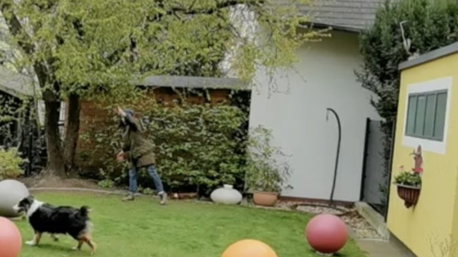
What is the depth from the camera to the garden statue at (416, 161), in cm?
850.0
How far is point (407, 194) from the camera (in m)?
8.453
